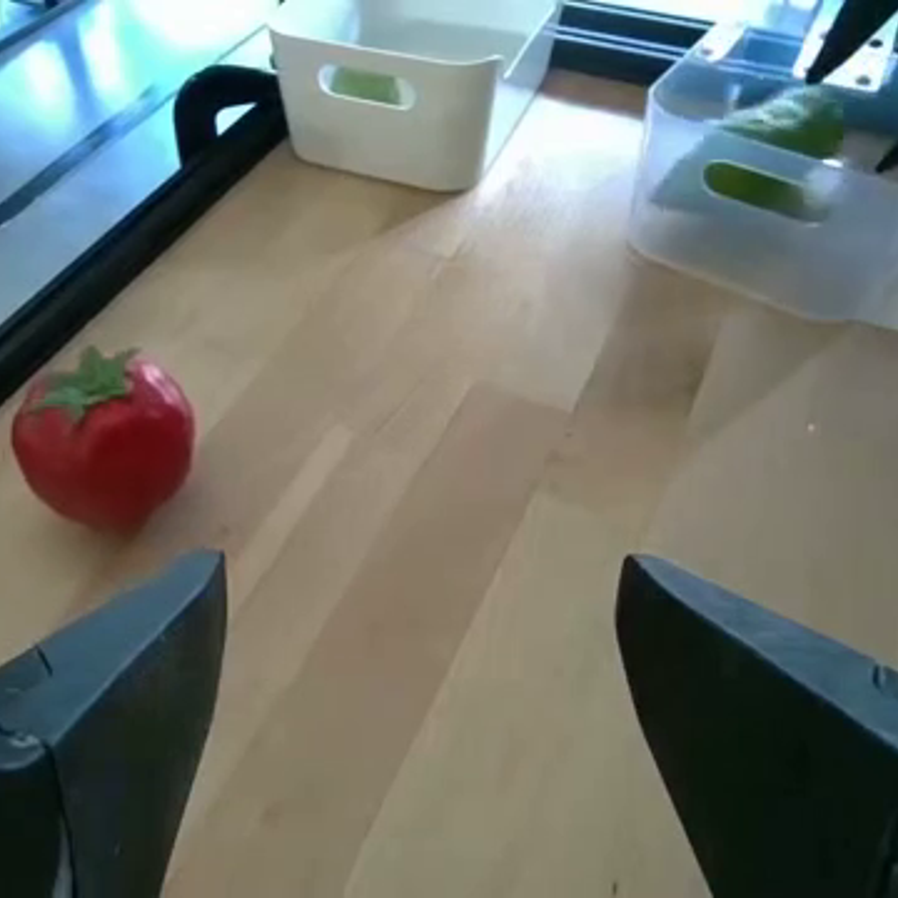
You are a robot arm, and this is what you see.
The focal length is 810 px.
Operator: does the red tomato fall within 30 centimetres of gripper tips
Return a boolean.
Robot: true
